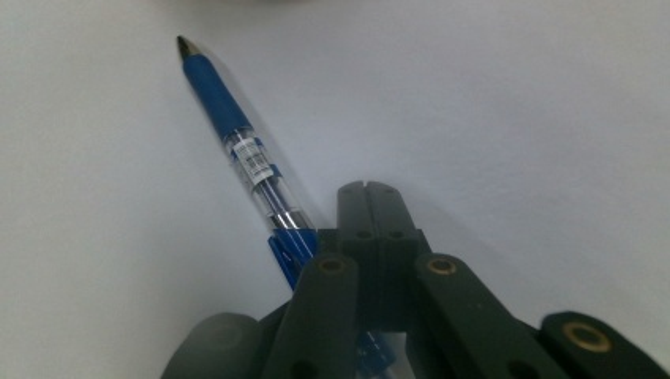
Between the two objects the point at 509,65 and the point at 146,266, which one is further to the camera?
the point at 509,65

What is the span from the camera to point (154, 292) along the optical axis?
0.108 m

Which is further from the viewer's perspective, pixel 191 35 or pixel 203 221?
pixel 191 35

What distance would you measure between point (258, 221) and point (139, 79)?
80 mm

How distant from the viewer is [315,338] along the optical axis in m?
0.051

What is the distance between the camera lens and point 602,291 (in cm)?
10.2

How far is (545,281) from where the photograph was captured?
104mm

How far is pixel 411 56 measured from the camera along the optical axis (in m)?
0.136

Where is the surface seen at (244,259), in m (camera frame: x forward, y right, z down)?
(0.110, -0.029, 0.023)

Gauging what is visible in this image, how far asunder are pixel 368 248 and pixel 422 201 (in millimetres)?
45

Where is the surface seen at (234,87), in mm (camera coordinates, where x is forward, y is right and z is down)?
(134, -39, -40)

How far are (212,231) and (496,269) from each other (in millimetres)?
91

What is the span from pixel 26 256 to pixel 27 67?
8.2 cm

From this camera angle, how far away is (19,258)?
4.49 inches

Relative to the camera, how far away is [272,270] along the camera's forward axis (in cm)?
10.8

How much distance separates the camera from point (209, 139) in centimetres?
12.6

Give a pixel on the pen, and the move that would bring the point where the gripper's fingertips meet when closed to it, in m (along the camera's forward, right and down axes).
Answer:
(237, 135), offset (0.005, -0.042, -0.025)

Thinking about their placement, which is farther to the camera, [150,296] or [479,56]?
[479,56]
